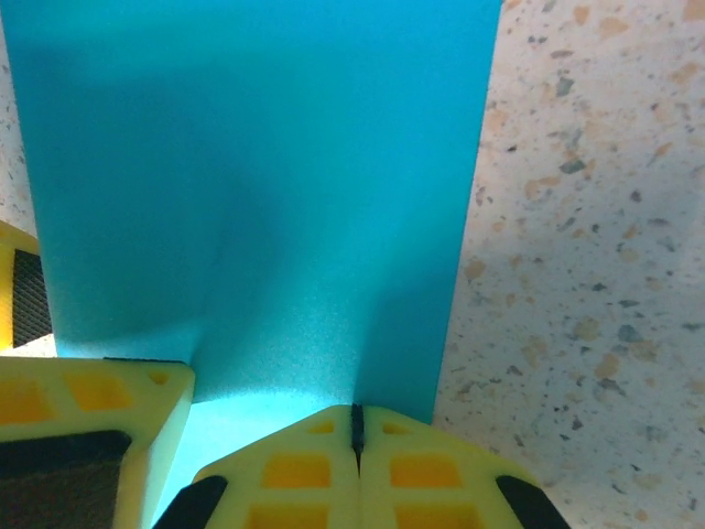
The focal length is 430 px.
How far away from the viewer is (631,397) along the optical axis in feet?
0.228

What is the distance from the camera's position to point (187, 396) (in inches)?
3.62

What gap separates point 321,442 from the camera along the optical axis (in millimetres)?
74

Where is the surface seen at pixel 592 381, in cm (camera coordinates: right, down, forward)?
(4.0, 1.9, 7.2)

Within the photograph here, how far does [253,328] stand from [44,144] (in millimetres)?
81

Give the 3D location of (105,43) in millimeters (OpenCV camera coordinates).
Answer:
(-58, -53, 100)

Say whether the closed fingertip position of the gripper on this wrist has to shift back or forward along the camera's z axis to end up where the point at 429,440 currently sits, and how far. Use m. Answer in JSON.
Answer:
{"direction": "back", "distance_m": 0.019}

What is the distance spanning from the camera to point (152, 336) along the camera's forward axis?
4.59 inches

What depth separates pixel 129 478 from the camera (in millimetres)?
59

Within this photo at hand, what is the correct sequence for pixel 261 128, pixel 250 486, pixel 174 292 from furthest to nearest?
pixel 174 292, pixel 261 128, pixel 250 486

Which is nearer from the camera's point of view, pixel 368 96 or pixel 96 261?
pixel 368 96

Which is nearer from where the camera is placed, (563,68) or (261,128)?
(563,68)

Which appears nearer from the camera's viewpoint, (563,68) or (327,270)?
(563,68)

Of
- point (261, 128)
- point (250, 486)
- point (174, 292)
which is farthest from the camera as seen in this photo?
point (174, 292)

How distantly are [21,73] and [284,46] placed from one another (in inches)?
3.24

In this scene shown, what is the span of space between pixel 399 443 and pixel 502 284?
0.032m

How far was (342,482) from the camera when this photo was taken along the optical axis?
62mm

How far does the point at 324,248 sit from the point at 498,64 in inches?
1.76

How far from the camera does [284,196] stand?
0.088 meters

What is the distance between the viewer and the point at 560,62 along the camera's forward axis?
0.205 ft

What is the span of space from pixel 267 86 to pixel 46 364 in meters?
0.062

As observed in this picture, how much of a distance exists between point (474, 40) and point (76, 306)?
0.127 m

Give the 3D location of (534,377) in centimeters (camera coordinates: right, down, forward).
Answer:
(3.2, 1.9, 7.6)

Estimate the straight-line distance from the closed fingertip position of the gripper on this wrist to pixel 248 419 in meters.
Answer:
0.032

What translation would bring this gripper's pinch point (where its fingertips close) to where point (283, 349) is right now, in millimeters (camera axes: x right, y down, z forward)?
(-17, -16, 5)

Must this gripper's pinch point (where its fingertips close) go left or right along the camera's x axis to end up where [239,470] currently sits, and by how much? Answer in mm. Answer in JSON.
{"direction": "left", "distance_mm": 19}

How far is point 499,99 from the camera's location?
6.7 centimetres
